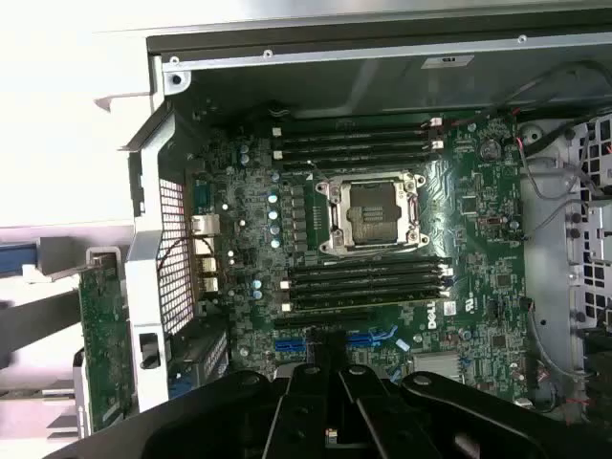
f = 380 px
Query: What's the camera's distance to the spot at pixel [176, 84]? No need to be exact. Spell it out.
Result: One hundred ninety-nine millimetres.
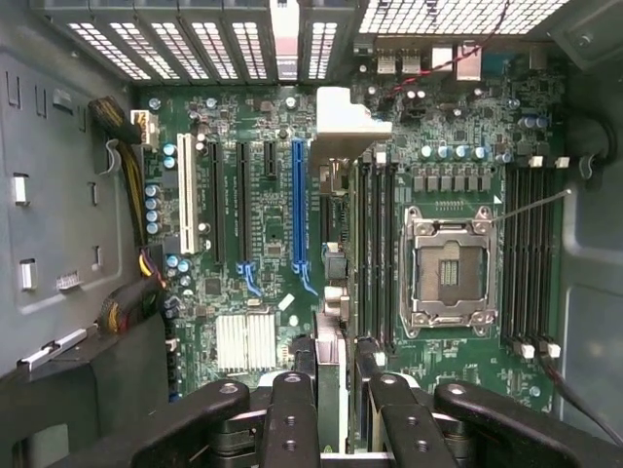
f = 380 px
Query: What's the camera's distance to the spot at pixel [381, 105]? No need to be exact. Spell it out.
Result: Two hundred seventy-nine millimetres.
